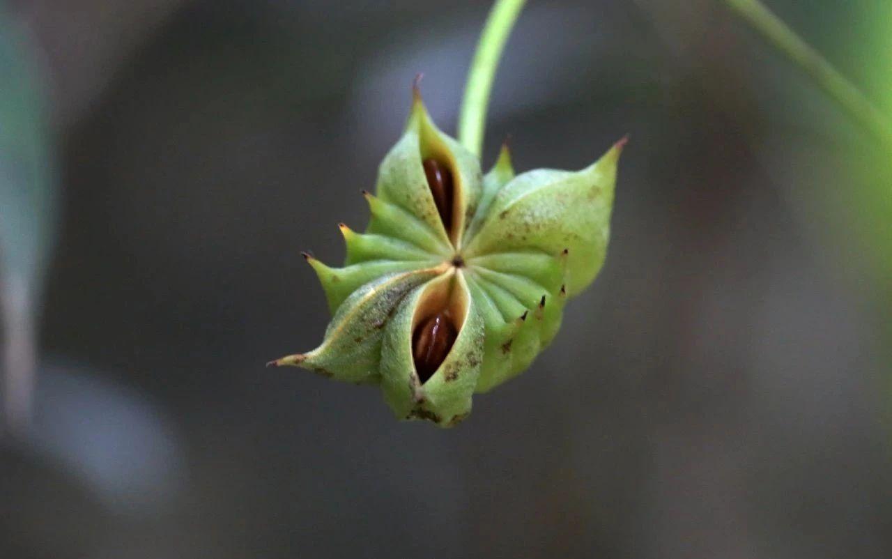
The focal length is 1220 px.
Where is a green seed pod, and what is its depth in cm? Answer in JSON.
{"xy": [458, 271], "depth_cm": 9.2}
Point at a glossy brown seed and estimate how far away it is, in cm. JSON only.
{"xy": [440, 190], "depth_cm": 9.7}
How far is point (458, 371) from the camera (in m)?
0.09
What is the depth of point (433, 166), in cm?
9.8
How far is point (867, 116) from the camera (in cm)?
11.0
